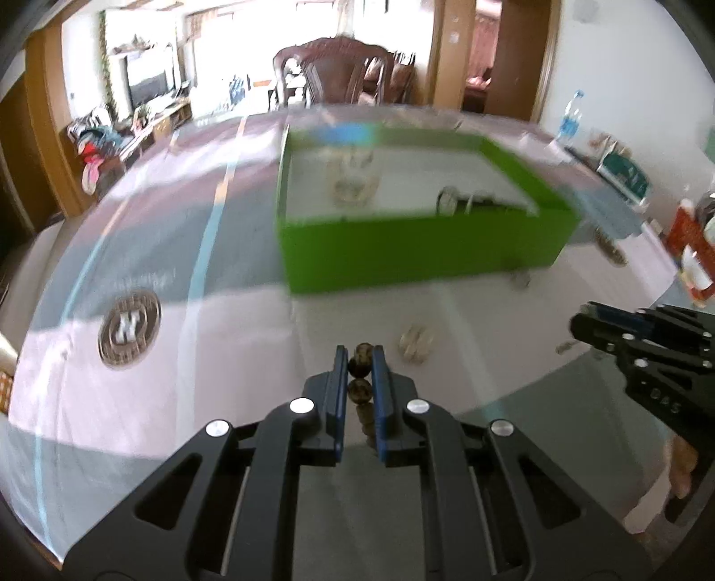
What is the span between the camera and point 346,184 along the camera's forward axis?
0.942 ft

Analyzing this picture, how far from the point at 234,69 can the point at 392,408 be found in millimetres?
5917

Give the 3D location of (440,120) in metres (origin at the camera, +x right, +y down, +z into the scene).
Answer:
(0.208, -0.408, 0.582)

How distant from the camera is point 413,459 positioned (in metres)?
0.06

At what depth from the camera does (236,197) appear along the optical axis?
1.012ft

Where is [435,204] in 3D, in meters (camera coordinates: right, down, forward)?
(0.091, -0.094, 0.307)

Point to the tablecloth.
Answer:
(179, 250)

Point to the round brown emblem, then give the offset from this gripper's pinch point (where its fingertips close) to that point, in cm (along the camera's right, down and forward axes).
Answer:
(130,330), offset (-20.2, 0.7, 4.9)

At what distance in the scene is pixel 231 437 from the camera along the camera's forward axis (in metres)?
0.06

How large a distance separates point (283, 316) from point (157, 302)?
0.13 meters

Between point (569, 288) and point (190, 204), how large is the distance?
467 millimetres

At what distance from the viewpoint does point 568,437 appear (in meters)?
0.14

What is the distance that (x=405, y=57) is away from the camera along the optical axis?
2.00 metres

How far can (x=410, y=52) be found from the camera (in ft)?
6.17

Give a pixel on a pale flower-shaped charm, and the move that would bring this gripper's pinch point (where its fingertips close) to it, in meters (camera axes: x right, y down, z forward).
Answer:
(418,342), offset (0.042, 0.006, 0.054)

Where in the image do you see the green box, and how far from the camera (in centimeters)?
(420, 250), 19.6 centimeters

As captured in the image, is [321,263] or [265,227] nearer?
[321,263]

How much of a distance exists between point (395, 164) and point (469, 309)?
9.02 inches

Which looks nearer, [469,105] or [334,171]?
[334,171]

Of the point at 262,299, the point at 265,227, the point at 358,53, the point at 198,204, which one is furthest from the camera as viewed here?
the point at 358,53

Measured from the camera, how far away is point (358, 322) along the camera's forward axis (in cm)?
20.1
